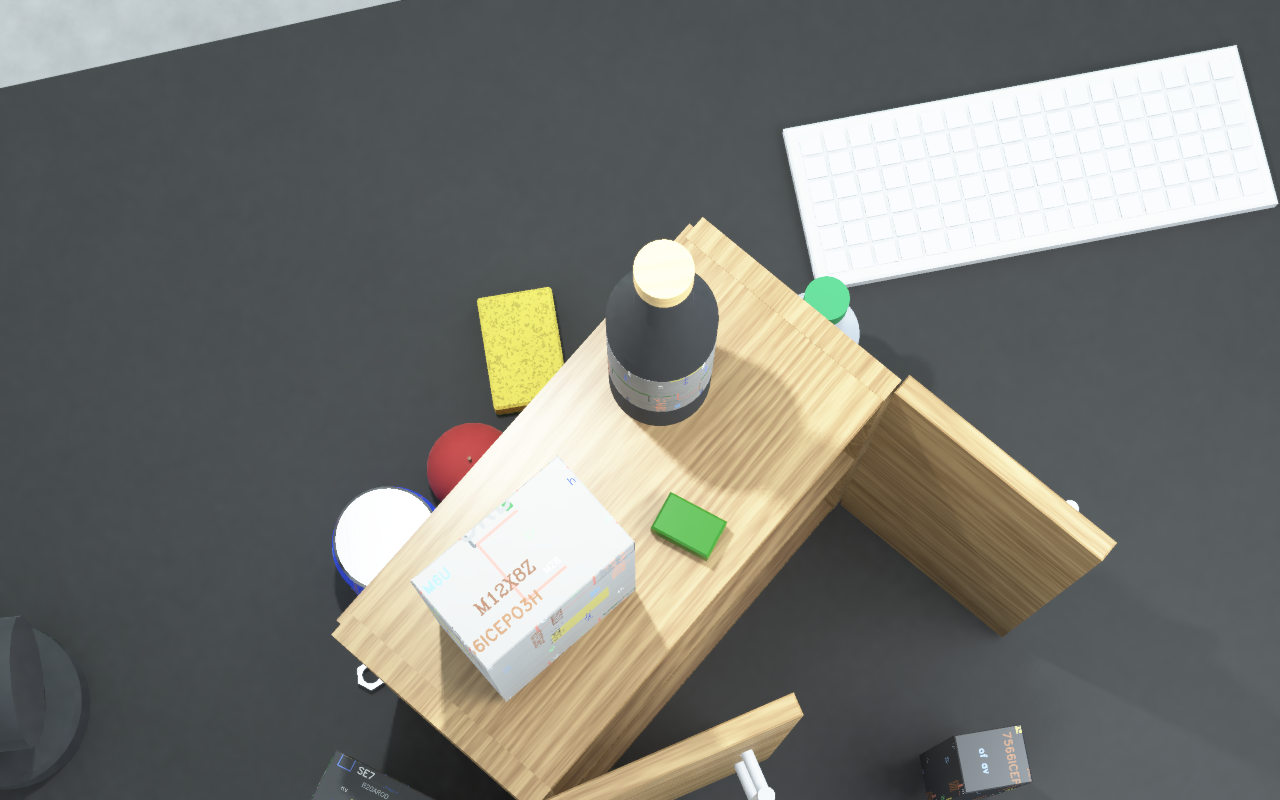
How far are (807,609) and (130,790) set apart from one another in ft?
1.675

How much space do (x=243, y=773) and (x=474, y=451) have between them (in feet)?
0.948

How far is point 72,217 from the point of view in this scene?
178.0 centimetres

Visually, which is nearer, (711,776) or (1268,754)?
(711,776)

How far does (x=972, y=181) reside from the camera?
176.9 centimetres

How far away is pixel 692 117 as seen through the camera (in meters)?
1.798

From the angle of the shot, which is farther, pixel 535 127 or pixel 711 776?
pixel 535 127

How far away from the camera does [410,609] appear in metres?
1.332

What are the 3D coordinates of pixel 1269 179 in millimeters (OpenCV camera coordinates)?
(480, -168, 1773)

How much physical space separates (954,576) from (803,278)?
0.875 feet

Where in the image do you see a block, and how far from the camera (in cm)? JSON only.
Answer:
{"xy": [688, 526], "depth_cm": 132.6}

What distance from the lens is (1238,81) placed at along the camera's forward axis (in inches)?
70.47

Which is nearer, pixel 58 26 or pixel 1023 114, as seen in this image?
pixel 1023 114

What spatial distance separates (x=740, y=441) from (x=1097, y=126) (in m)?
0.569

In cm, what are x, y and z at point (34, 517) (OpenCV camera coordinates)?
(-45.1, 8.7, 173.0)

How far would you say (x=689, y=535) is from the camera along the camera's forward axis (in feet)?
4.348

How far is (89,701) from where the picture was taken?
5.558 feet

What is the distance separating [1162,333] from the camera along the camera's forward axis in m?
1.761
